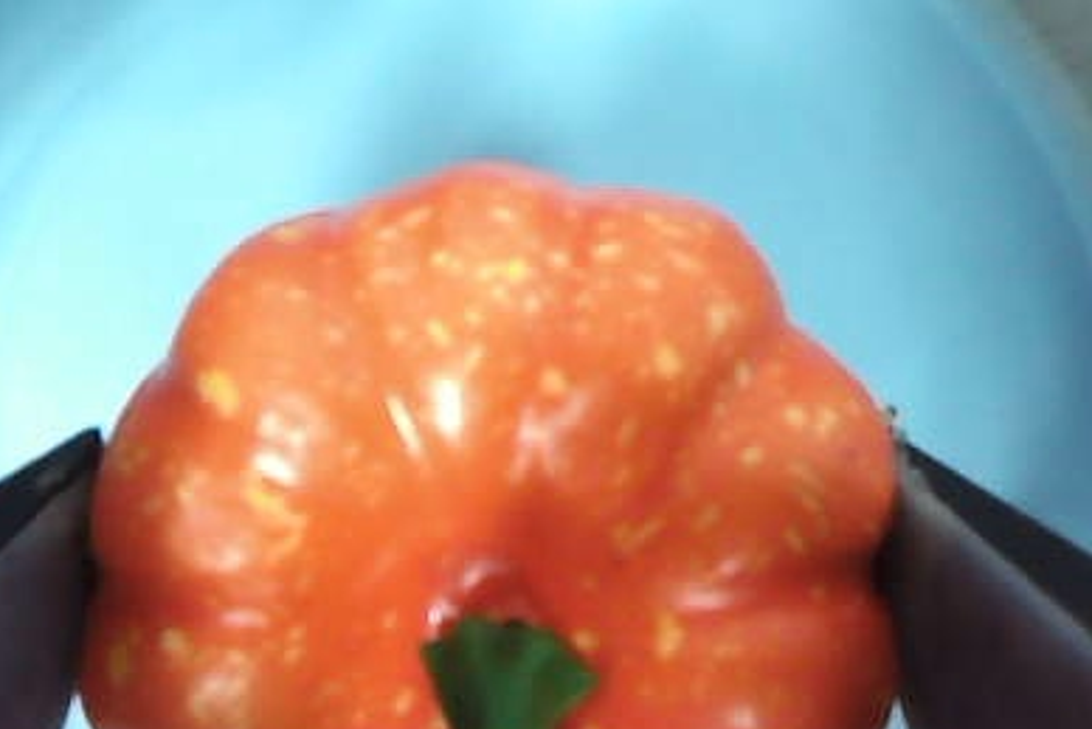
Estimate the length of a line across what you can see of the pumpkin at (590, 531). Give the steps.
True span: about 6.8 cm
Endpoints: (94, 531), (879, 531)
Span in pixels = 879 - 94 = 785 px
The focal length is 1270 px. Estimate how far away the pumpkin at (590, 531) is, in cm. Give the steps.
Distance = focal length * true span / span in pixels = 1270 * 6.8 / 785 = 11.0 cm
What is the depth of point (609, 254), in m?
0.114
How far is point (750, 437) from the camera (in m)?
0.110
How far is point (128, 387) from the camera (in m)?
0.200
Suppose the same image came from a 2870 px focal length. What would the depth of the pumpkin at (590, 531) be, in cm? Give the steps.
Distance = focal length * true span / span in pixels = 2870 * 6.8 / 785 = 24.9 cm
